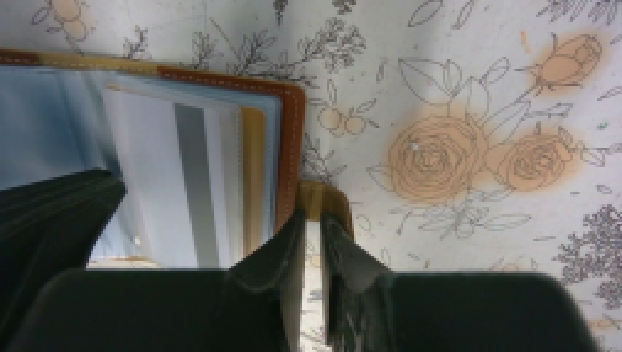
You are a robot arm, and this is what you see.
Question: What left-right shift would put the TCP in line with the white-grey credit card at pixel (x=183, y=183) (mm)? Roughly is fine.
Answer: 56mm to the left

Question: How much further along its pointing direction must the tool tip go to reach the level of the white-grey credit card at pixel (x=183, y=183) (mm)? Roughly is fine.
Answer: 6mm

